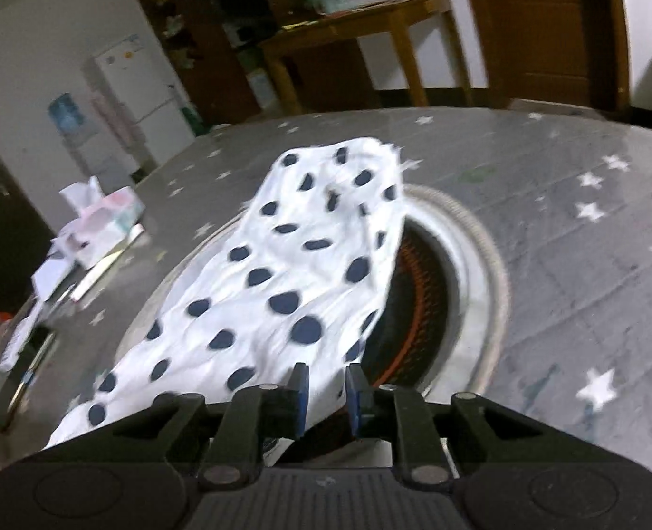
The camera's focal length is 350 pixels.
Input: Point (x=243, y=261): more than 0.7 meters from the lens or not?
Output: No
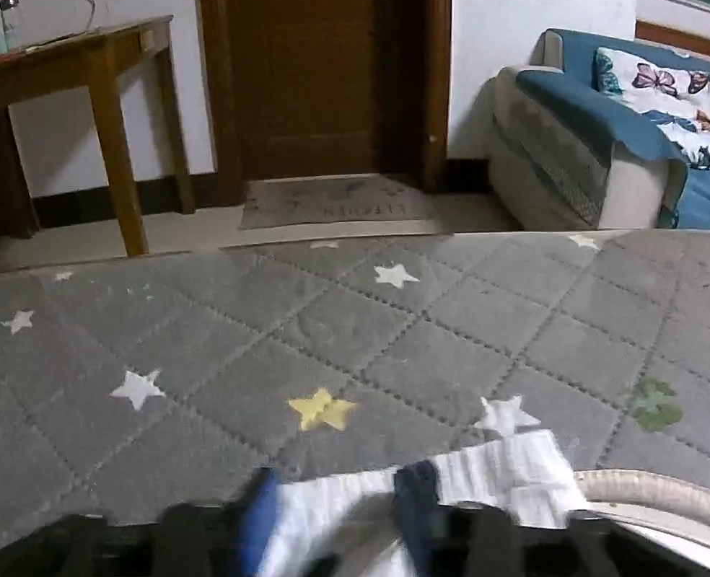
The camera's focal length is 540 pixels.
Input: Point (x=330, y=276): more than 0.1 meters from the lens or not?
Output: Yes
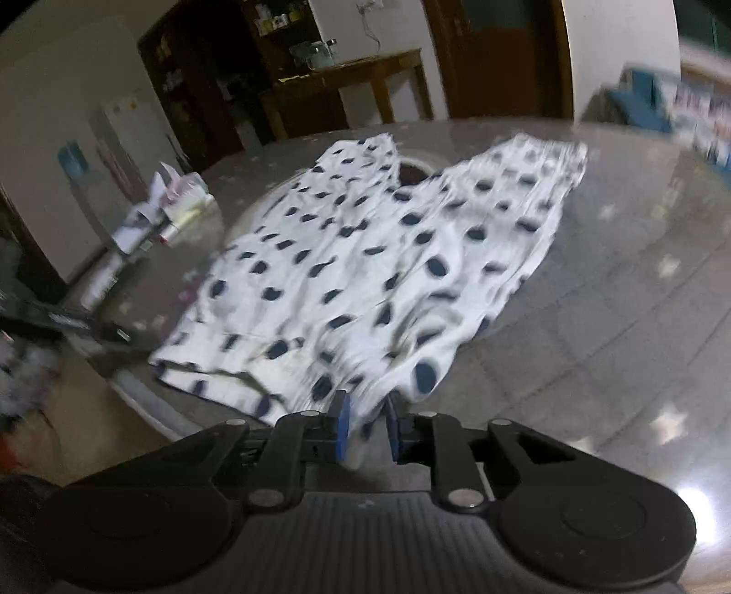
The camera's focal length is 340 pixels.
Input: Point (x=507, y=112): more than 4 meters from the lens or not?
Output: No
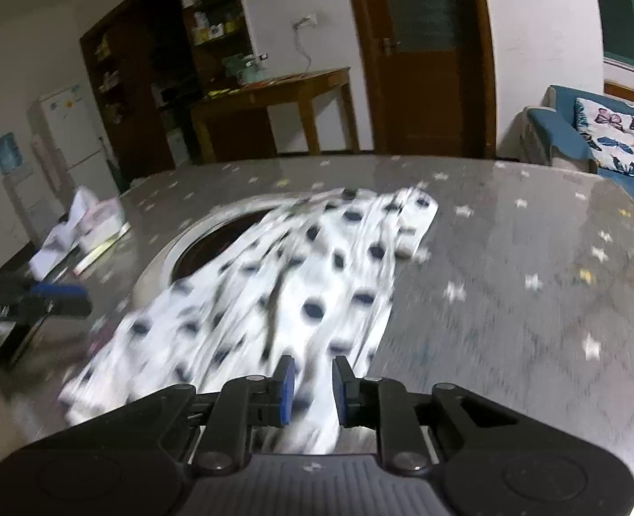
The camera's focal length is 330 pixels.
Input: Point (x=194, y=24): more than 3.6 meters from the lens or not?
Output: No
